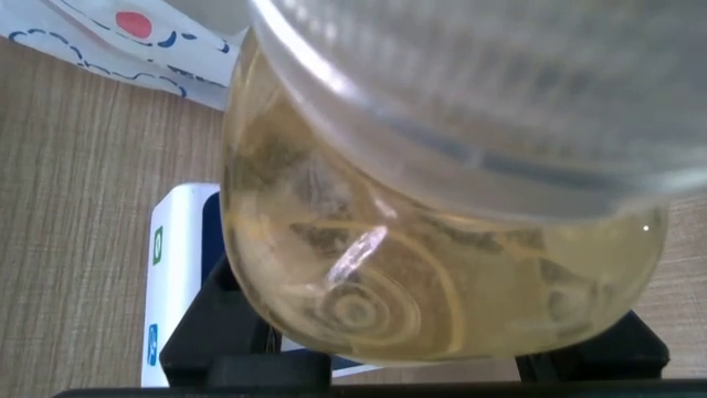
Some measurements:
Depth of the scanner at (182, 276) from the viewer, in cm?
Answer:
15.3 centimeters.
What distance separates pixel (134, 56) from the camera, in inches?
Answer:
7.1 inches.
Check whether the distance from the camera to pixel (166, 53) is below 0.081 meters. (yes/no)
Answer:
No.
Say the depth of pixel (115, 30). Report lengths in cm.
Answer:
16.8 centimeters.
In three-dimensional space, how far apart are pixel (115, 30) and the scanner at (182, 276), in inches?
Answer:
4.7 inches.
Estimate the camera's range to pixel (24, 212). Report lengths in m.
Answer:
0.169 meters.
